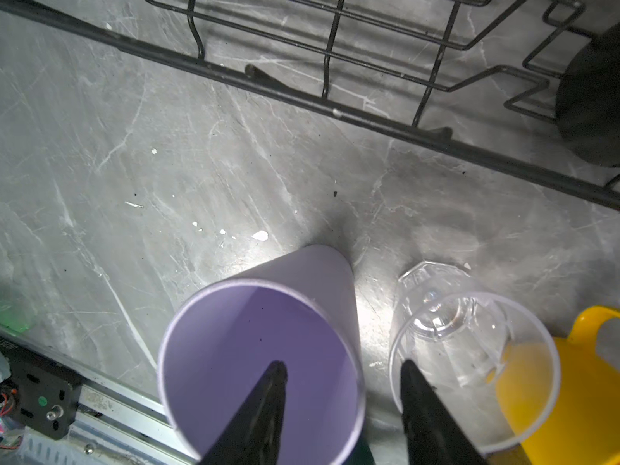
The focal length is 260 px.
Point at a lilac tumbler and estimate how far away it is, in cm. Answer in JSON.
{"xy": [210, 357], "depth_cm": 13.1}
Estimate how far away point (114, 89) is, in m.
0.231
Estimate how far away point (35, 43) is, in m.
0.234
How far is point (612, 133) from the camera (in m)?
0.138
